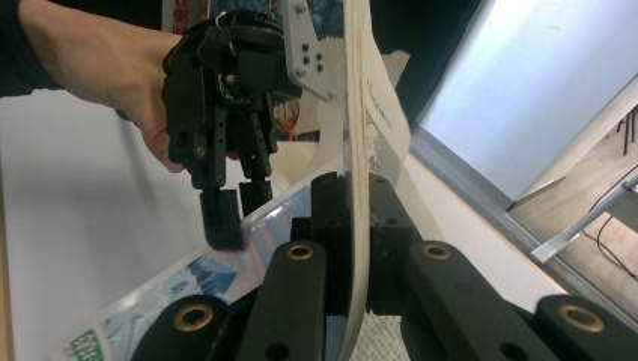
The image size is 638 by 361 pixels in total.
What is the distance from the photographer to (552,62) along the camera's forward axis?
4.795 feet

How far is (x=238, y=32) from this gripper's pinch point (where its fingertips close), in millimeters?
126

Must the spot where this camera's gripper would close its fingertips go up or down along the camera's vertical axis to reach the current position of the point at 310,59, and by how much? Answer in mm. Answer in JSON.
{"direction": "up", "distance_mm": 73}

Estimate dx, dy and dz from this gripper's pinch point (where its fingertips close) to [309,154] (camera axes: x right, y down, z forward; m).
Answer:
(-0.022, -0.043, 0.354)

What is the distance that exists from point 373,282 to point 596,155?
3.734 meters

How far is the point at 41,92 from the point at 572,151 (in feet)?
6.783

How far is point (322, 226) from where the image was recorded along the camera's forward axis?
85 mm

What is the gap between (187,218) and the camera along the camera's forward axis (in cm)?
32.0

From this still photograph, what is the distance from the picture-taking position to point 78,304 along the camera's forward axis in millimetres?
236

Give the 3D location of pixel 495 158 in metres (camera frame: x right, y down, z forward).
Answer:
(0.958, -0.114, 1.759)

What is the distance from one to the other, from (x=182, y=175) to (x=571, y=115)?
5.656 ft

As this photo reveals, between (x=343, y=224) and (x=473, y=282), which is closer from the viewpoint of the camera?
(x=473, y=282)

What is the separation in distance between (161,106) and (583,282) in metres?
1.936

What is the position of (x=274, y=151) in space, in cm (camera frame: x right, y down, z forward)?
(-3.6, -2.4, 27.4)

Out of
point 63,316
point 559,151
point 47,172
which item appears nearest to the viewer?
point 63,316

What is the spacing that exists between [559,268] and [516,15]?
1206 millimetres

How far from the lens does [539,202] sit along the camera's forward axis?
195.5 cm

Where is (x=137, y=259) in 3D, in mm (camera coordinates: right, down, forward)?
(-152, 67, 274)

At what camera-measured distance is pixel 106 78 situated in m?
0.203

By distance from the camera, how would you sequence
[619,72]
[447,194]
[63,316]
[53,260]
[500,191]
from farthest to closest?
[500,191] → [619,72] → [447,194] → [53,260] → [63,316]

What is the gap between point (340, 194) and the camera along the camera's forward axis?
103 mm

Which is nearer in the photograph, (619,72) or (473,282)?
(473,282)

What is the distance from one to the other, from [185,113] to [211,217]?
2.59 inches

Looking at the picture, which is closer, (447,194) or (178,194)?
(178,194)

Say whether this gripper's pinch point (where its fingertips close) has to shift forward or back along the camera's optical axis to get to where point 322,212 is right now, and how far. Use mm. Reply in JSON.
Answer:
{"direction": "back", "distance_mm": 21}

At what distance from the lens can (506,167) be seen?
1.729m

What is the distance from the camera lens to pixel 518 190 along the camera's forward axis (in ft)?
5.637
